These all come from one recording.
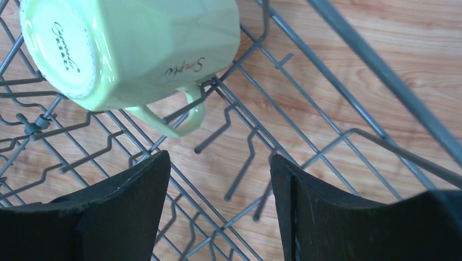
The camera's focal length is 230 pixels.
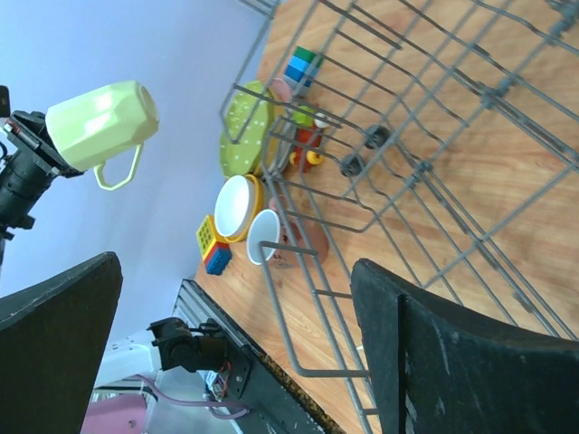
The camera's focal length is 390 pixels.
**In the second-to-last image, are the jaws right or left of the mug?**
Right

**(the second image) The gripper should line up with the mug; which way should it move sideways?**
Left

